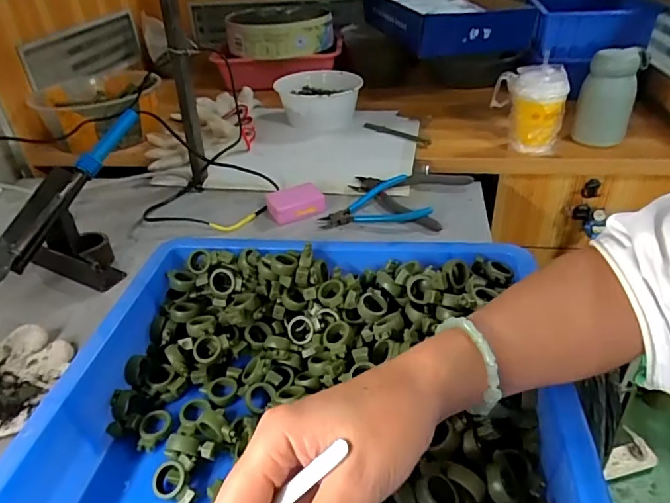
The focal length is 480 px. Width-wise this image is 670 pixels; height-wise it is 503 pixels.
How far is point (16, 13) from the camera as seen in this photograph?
91.5cm

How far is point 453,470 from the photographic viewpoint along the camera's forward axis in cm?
31.2

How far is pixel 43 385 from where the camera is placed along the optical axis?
0.459 metres

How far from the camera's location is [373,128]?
0.915 m

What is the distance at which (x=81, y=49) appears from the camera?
1.176 meters

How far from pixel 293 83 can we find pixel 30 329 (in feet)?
2.203

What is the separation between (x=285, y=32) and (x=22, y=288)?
2.549 feet

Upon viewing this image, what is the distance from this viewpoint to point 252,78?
111.3cm

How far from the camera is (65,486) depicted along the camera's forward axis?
1.159 ft

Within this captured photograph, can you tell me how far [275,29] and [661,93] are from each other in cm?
78.6

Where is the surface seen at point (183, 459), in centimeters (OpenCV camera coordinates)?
(-11.3, 15.5, 36.0)

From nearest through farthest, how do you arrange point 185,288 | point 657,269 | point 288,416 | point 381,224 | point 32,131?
point 288,416
point 657,269
point 185,288
point 381,224
point 32,131

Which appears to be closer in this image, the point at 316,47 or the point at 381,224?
the point at 381,224

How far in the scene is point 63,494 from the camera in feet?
1.148

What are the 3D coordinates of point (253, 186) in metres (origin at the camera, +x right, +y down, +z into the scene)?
(-0.129, -0.103, 0.769)

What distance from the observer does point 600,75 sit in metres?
0.750

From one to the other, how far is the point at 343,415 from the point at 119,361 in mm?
276

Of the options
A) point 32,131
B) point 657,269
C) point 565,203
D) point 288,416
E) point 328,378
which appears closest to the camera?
point 288,416

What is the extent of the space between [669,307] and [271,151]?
27.04 inches

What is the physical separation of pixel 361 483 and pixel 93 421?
27.0 cm

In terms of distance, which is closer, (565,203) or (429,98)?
(565,203)

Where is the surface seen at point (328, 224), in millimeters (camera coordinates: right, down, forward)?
(-9, -38, 666)

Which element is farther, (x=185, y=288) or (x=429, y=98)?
(x=429, y=98)
